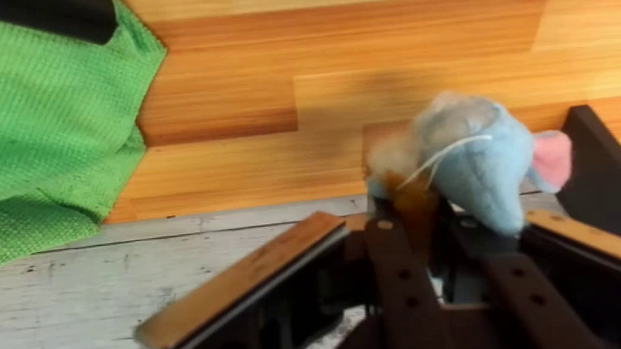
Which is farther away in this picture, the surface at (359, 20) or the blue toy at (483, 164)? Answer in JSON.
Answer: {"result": "surface at (359, 20)"}
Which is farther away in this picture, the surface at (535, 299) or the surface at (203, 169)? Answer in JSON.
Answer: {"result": "surface at (203, 169)"}
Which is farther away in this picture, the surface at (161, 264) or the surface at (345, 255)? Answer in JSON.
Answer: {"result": "surface at (161, 264)"}
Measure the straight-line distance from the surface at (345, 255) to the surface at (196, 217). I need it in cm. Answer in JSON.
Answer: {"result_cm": 13.9}
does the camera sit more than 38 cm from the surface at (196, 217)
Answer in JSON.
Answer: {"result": false}
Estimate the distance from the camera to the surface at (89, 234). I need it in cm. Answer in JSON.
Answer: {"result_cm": 22.9}
